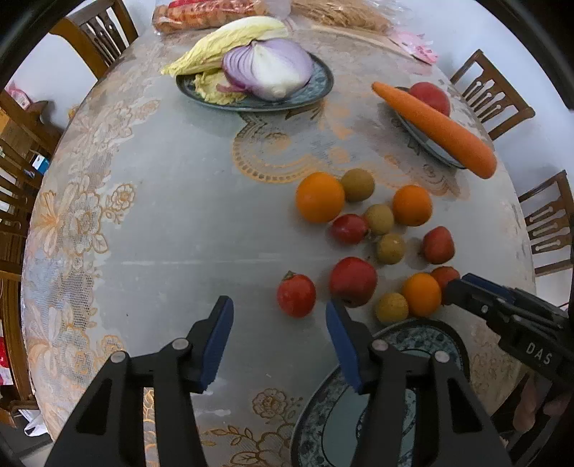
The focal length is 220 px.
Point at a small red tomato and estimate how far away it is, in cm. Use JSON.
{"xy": [296, 295], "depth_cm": 12.6}
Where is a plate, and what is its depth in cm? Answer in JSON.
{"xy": [316, 90], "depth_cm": 19.2}
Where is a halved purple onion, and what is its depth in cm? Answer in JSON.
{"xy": [273, 68], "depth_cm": 14.9}
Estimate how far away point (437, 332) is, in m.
0.134
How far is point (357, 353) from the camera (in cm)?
7.1
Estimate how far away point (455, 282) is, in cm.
12.1
